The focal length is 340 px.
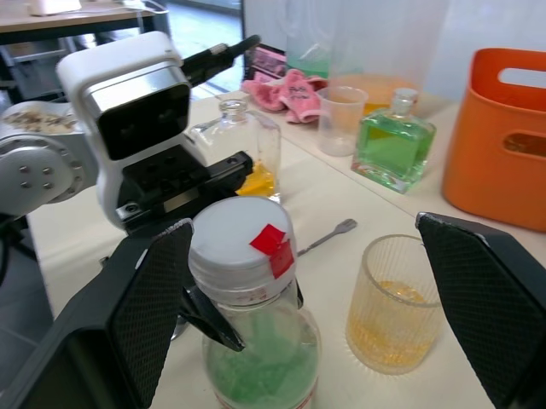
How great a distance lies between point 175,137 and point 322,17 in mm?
520

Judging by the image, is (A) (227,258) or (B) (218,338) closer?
(A) (227,258)

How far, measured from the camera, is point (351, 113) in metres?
0.490

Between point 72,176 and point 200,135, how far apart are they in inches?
5.64

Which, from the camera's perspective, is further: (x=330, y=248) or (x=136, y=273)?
(x=330, y=248)

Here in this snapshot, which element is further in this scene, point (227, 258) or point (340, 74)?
point (340, 74)

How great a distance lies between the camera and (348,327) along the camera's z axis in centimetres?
28.6

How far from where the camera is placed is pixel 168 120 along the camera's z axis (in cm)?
14.4

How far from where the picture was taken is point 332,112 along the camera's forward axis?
49.7 cm

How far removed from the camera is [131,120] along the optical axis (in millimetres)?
129

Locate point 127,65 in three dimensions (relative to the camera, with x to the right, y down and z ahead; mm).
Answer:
(-54, -51, 123)

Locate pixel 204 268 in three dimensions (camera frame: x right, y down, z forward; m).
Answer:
(-0.023, 0.023, 0.113)

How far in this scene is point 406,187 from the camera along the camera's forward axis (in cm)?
45.8

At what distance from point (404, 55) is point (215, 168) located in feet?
1.501

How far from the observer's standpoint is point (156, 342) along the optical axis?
0.073 meters

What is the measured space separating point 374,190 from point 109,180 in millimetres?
376

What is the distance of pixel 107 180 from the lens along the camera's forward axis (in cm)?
15.8

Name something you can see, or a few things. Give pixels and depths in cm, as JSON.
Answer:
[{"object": "square bottle", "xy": [264, 146], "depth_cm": 36.7}, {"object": "little yellow liquid", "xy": [393, 331], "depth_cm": 23.1}]
